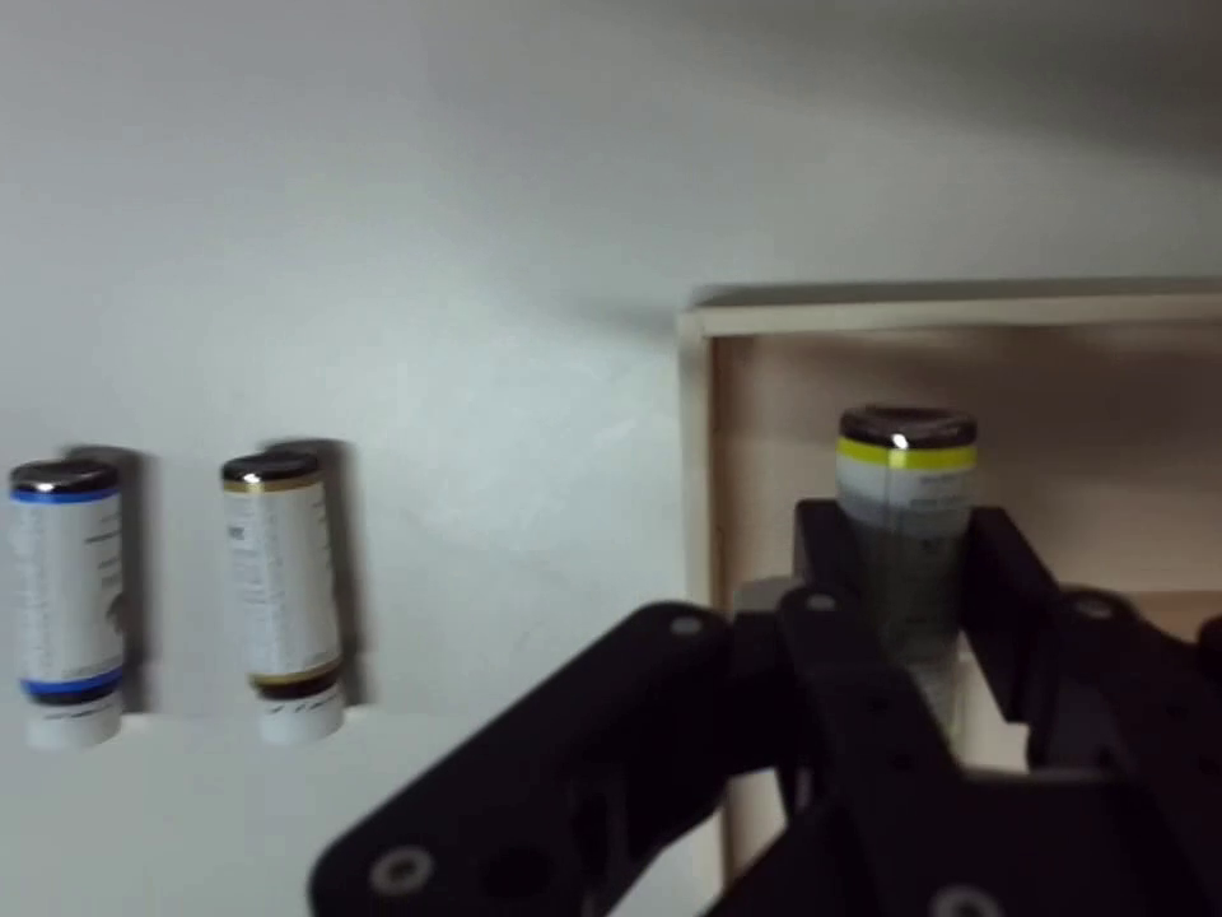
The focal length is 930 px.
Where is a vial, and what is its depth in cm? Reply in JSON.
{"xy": [63, 492], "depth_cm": 24.4}
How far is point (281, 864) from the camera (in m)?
0.29
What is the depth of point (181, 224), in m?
0.25
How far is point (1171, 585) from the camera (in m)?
0.26
